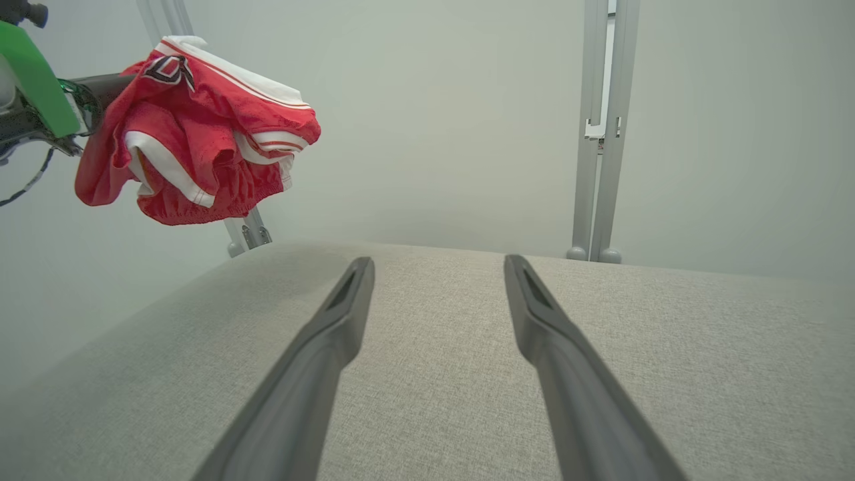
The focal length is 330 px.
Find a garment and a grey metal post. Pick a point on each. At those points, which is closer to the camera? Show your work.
Garment: at (206, 129), depth ≈ 32.6 cm
Grey metal post: at (174, 19), depth ≈ 80.2 cm
Depths: 32.6 < 80.2
Closer to the camera: garment
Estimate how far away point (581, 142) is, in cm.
62.6
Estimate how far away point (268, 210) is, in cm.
107.0
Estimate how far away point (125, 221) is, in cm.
73.8
